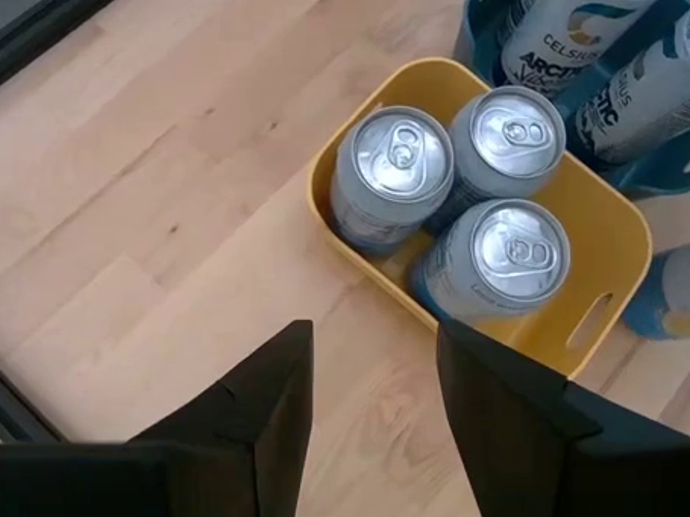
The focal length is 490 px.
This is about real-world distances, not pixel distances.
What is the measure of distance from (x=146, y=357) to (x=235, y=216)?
0.118 meters

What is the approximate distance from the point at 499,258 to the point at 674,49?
153 millimetres

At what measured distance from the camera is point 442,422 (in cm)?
35.4

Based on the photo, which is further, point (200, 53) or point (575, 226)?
point (200, 53)

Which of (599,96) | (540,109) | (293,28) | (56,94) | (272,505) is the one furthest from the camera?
(293,28)

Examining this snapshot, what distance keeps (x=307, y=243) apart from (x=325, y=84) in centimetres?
13.2

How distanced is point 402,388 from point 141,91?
29.9cm

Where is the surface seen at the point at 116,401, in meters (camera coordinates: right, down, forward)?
(-0.157, 0.097, 0.331)

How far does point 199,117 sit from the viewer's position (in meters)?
0.377

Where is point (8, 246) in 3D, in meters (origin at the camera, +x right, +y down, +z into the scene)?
(-0.239, -0.009, 0.342)

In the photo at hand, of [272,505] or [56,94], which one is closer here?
[272,505]

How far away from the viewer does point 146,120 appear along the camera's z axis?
37.2 centimetres

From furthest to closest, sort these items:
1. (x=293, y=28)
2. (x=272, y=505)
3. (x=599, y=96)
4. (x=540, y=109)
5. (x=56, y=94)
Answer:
1. (x=293, y=28)
2. (x=56, y=94)
3. (x=599, y=96)
4. (x=540, y=109)
5. (x=272, y=505)

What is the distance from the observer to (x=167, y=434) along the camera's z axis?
5.9 cm

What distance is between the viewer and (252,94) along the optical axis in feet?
1.266

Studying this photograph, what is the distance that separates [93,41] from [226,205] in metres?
0.170

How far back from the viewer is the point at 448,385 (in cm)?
10.8

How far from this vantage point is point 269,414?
0.212ft

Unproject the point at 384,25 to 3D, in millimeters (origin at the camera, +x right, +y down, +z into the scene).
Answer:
(33, -196, 412)

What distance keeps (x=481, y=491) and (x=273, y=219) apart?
298 millimetres

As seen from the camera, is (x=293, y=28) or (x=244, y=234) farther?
(x=293, y=28)

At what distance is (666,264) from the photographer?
0.332 metres

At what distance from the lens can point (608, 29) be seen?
28.8cm
